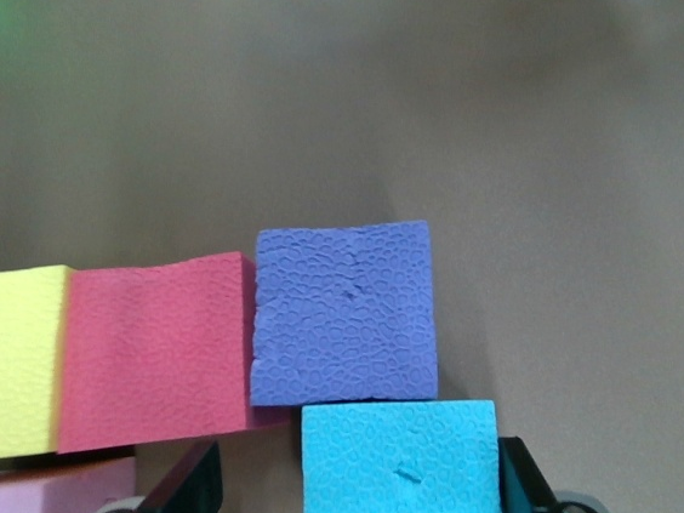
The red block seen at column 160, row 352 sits 0.15 metres from the camera.
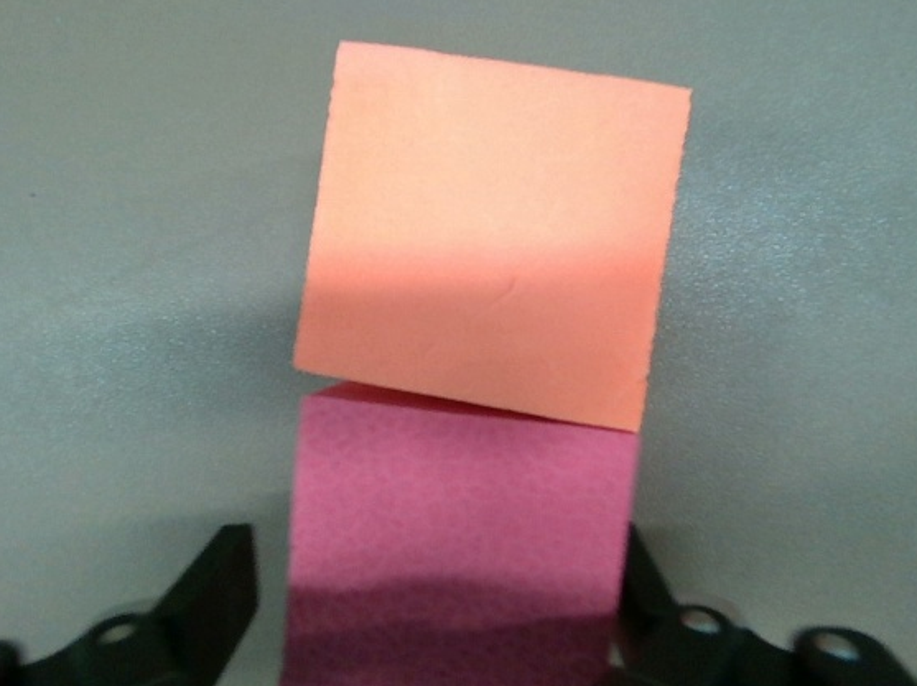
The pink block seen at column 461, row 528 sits 0.11 metres from the camera.
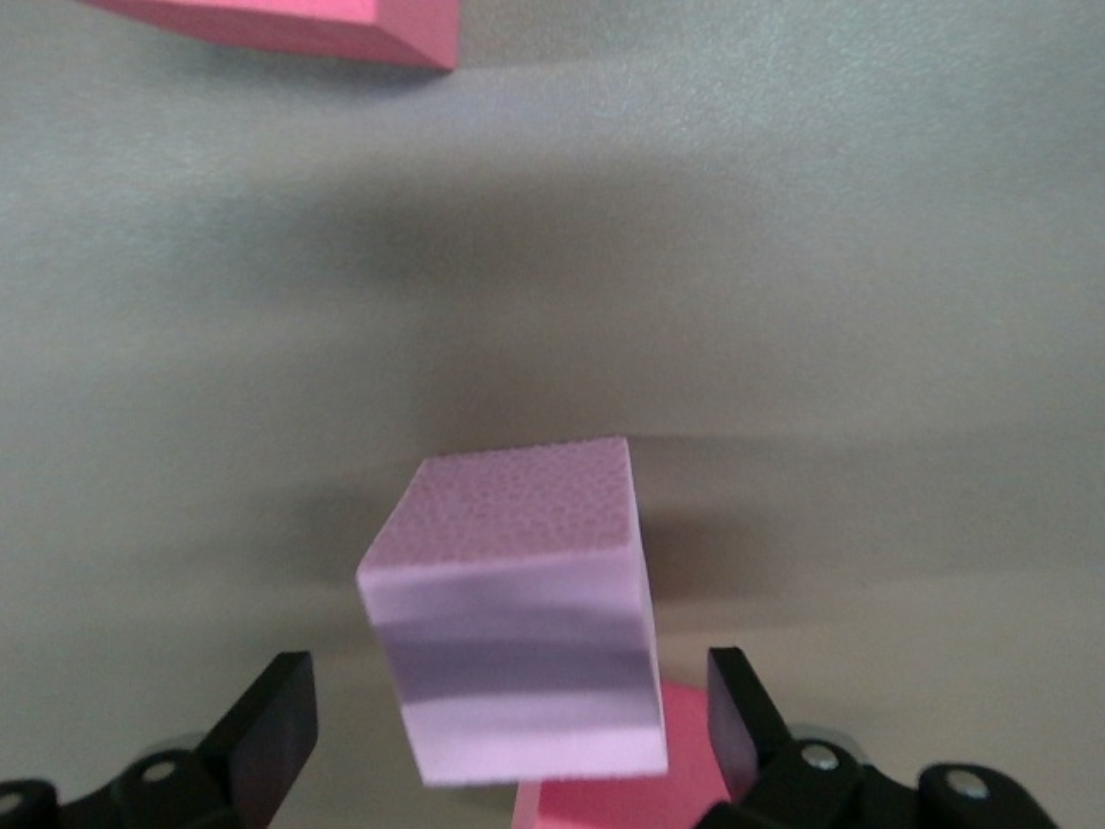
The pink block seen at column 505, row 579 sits 0.13 metres from the camera.
